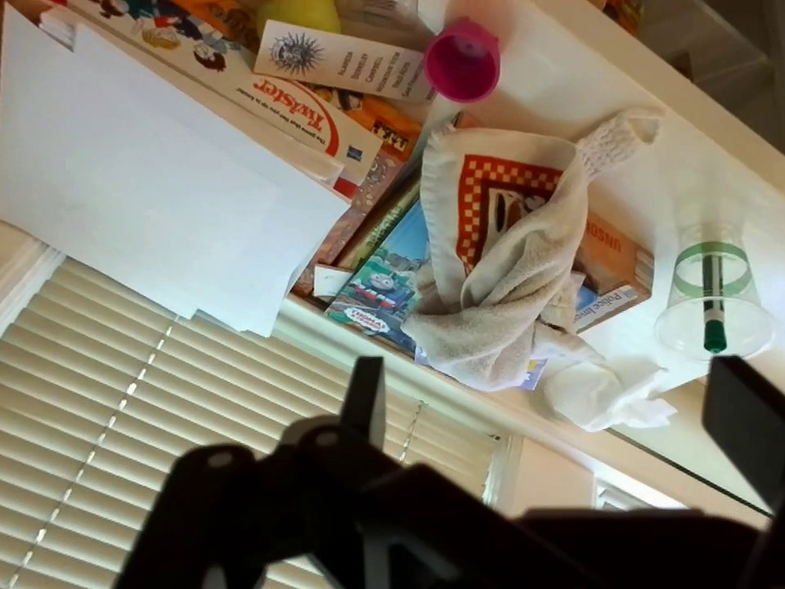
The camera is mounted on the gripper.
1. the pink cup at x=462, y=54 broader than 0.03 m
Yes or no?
Yes
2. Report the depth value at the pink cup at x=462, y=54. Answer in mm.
461 mm
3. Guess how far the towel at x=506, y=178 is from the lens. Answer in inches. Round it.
20 in
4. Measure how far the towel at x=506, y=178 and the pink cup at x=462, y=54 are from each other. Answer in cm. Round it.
10 cm
